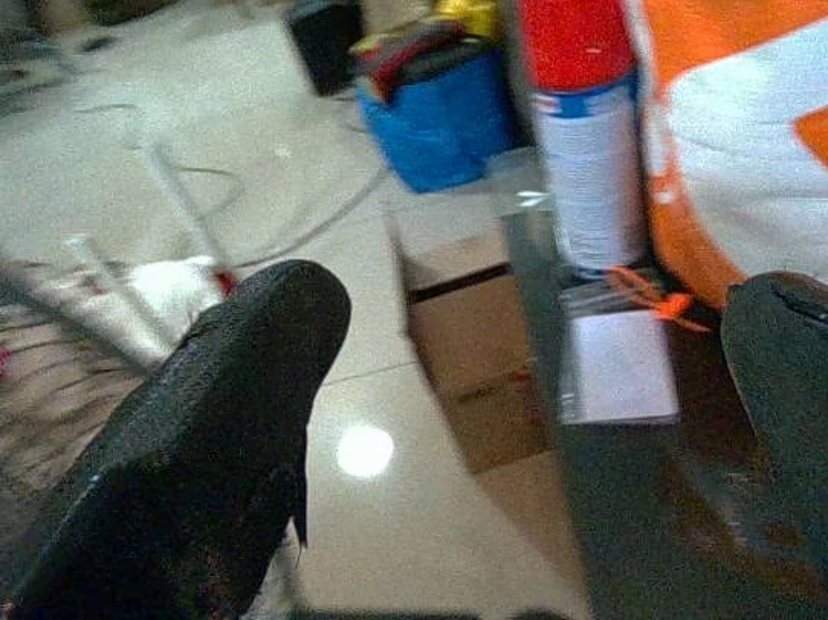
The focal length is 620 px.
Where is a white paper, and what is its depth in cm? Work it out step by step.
Location: (624, 368)
Opposite edges: (578, 367), (670, 366)
Apparent size = sqrt((670 - 578)^2 + (367 - 366)^2) = 92 px
Real size: about 5.6 cm
Distance = focal length * real size / apparent size = 620 * 5.6 / 92 = 37.7 cm
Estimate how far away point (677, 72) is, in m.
0.298
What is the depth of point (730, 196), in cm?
29.6
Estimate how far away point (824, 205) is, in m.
0.263
